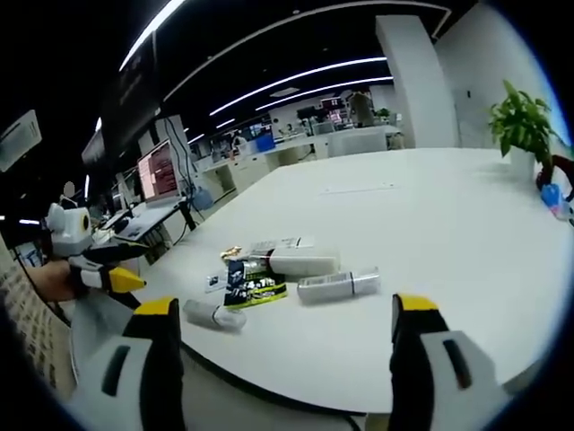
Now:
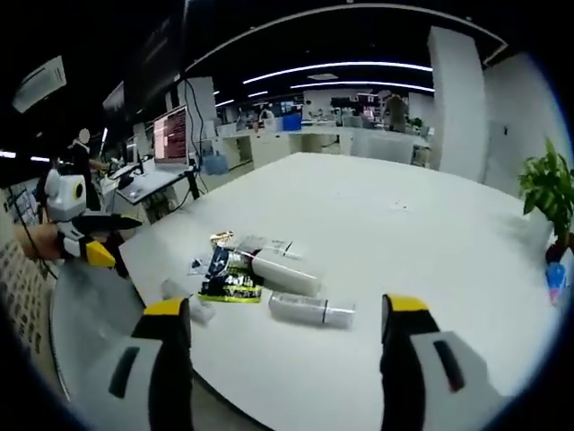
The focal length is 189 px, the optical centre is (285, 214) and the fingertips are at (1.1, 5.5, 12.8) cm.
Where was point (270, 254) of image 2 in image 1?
[284, 251]
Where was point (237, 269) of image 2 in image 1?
[256, 274]
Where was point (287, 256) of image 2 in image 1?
[300, 248]
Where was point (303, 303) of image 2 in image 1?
[329, 282]
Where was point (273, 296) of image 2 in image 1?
[300, 285]
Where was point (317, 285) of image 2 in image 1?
[337, 264]
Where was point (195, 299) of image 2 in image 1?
[222, 310]
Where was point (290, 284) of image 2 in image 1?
[311, 270]
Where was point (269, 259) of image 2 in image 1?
[285, 255]
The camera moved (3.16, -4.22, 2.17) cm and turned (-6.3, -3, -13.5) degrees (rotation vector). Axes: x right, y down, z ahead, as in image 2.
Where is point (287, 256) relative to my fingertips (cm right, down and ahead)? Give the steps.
Same point in image 1: (300, 248)
Lens distortion: small
With the camera's turn undone = (300, 248) rotated by (6.3, 3, 13.5) degrees = (304, 231)
Disparity in y = 231 − 256 = -25 px
Pixels from centre = 231 − 214 = 17 px
Depth = (focal length × move down − pixels from centre × move ahead) / disparity = (189 × (-4.22) − 17 × 2.17) / (-25) = (-797.58 − 36.89) / (-25) = -834.47 / (-25) = 33.4 cm
Right of the camera = (x − centre x) × depth / focal length = (287 − 285) × 33.4 / 189 = 0.4 cm
Down from the camera = (y − centre y) × depth / focal length = (256 − 214) × 33.4 / 189 = 7.4 cm
From the fingertips = (right, down, depth) − fingertips = (0.4, 7.4, 33.4) − (1.1, 5.5, 12.8) = (-0.7, 1.9, 20.6) cm
Between the fingers? no
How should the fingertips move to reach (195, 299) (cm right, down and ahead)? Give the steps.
Same point in image 1: (222, 310)
Lens distortion: too large to triangulate
Depth by eye ≈ 25.4 cm
Right of the camera ≈ -14.4 cm
Down from the camera ≈ 13.5 cm
From the fingertips = (right, down, depth) − fingertips = (-14.4, 13.5, 25.4) − (1.1, 5.5, 12.8) = (-15.5, 8.0, 12.6) cm
Between the fingers? no
